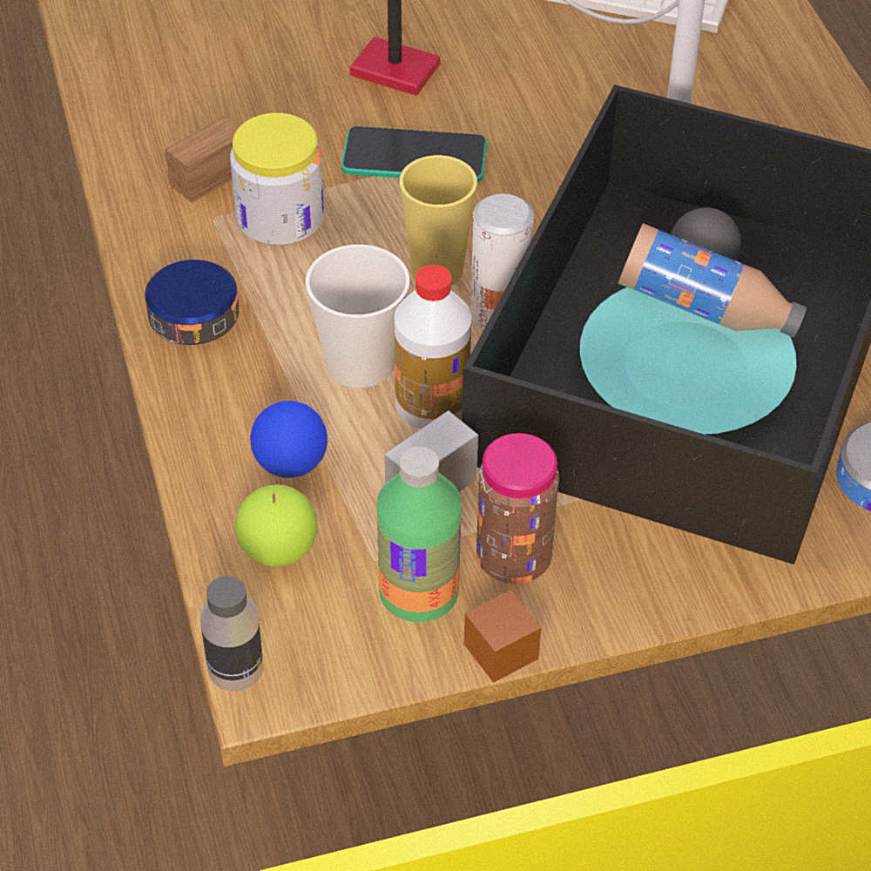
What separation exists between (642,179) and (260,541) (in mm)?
590

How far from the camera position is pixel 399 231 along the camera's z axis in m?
1.87

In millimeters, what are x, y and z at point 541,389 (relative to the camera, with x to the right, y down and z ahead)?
(87, -37, 1576)

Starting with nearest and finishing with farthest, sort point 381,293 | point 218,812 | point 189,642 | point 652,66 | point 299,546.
point 299,546 < point 381,293 < point 652,66 < point 218,812 < point 189,642

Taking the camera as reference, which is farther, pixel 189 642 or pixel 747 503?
pixel 189 642

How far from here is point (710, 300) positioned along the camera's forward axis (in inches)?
68.01

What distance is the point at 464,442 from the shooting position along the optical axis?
1615 millimetres

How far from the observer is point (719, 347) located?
1.76 m

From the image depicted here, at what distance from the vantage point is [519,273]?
5.461ft

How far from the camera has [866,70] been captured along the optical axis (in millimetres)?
3548

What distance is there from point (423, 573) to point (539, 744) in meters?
1.13

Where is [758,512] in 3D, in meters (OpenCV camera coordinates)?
(0.265, 0.063, 1.580)

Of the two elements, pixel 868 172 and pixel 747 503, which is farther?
pixel 868 172

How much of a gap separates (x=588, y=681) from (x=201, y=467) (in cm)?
111.5

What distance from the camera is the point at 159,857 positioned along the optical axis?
2.48 meters

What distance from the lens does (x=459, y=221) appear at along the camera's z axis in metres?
1.75

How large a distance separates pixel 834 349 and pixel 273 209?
1.771 ft
